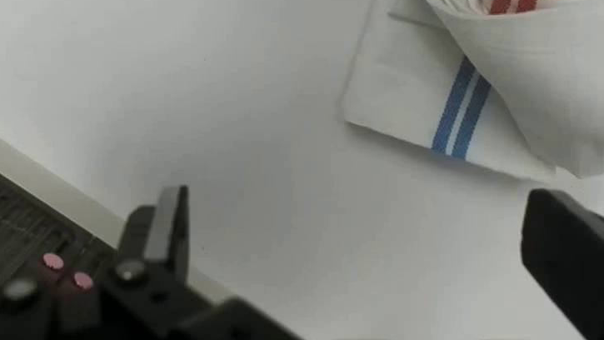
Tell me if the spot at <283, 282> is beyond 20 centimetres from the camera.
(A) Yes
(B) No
A
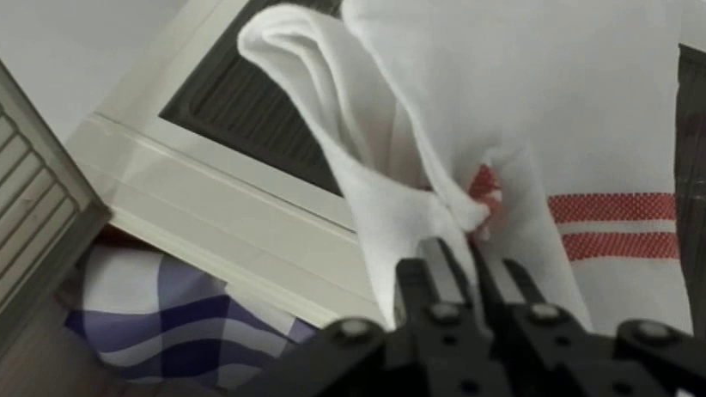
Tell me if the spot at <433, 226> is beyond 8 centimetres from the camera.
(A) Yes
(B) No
A
